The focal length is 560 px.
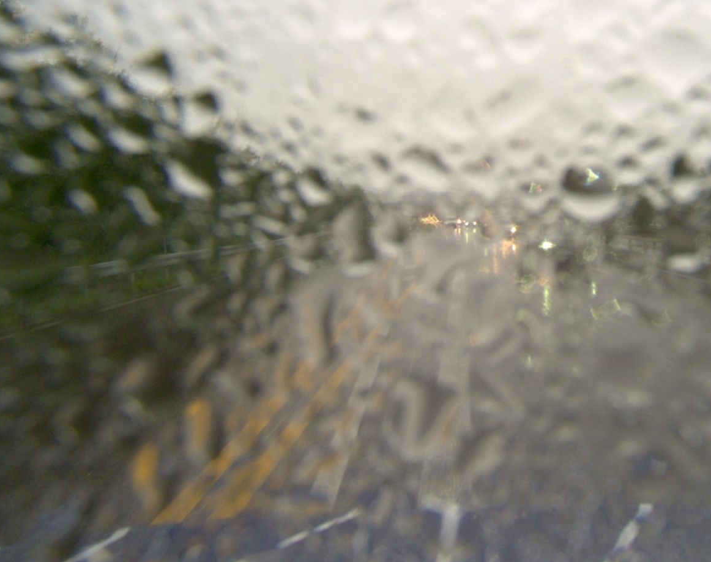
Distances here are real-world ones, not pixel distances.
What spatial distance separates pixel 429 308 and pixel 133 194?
50.0ft

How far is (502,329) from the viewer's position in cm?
822

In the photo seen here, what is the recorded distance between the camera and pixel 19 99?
17.1m

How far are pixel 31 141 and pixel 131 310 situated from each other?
604 cm

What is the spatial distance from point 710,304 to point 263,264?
65.0 ft

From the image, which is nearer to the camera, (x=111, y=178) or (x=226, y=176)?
(x=111, y=178)

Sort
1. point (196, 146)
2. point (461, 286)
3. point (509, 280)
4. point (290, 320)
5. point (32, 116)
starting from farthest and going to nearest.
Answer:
point (196, 146) > point (32, 116) > point (509, 280) > point (461, 286) > point (290, 320)

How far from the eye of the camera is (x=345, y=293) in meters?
13.2

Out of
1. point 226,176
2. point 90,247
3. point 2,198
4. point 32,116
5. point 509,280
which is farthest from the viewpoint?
point 226,176

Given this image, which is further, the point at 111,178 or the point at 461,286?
the point at 111,178

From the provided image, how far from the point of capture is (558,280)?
16735 mm

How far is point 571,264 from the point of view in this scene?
17995 mm

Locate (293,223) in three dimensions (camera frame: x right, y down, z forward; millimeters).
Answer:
(-4838, -5115, 50097)

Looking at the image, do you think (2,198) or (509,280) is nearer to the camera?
(509,280)

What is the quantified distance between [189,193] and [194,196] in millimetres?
1473

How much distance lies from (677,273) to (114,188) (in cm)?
1760

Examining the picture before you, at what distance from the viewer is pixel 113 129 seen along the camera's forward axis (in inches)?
819

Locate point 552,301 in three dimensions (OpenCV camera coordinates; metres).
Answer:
(6.37, 0.67, 17.02)

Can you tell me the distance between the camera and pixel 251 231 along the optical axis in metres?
37.7

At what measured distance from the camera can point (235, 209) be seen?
35.4 m

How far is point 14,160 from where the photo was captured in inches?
751

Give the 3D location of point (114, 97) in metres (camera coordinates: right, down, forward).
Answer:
(-7.90, -6.32, 20.35)

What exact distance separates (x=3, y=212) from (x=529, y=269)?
14438mm
